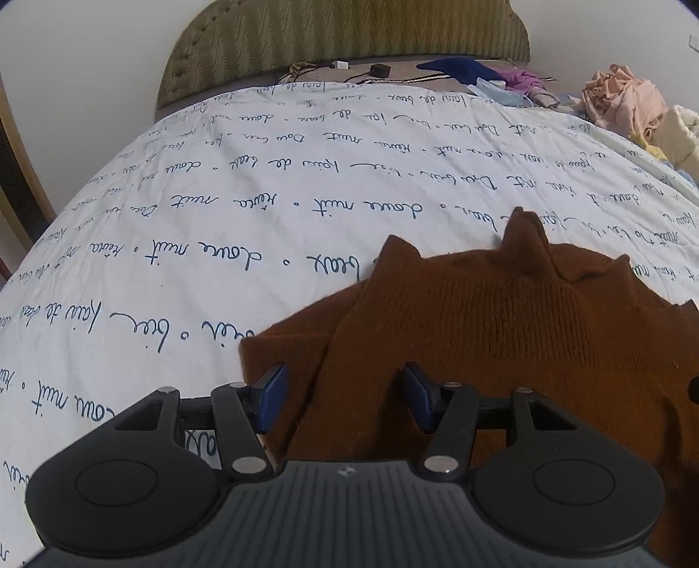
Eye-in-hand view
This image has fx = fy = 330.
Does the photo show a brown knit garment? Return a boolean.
True
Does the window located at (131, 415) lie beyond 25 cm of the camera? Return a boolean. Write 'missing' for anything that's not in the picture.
missing
